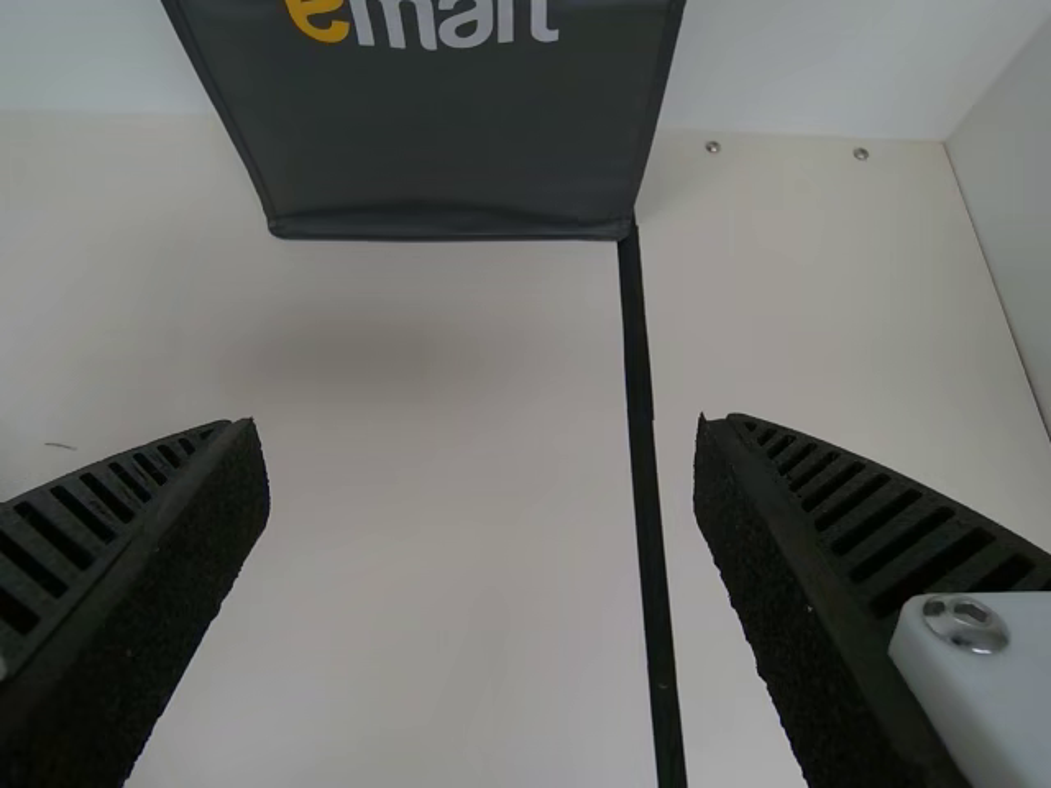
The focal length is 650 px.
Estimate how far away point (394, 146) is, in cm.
43.8
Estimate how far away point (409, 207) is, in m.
0.500
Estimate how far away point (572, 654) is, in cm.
40.3
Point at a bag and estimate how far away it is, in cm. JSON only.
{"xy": [385, 119], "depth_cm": 41.4}
